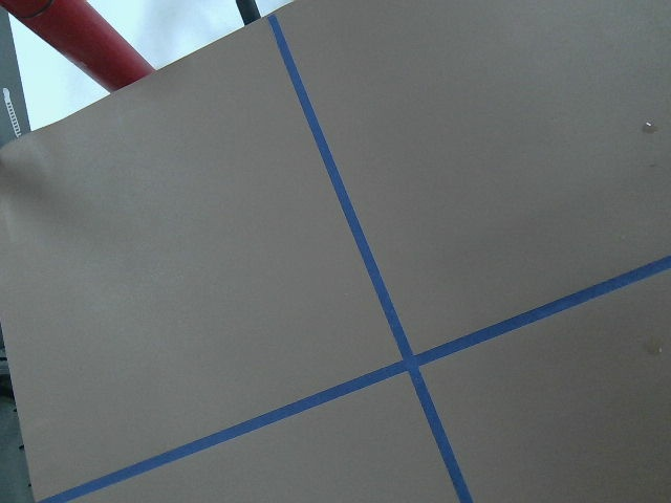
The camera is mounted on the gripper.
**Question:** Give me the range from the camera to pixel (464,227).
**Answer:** 17 inches

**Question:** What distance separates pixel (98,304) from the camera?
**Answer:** 20 inches

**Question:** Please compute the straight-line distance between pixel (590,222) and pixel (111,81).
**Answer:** 22 inches

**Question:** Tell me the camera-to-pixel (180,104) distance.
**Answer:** 21 inches

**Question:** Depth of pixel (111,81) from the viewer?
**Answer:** 23 inches

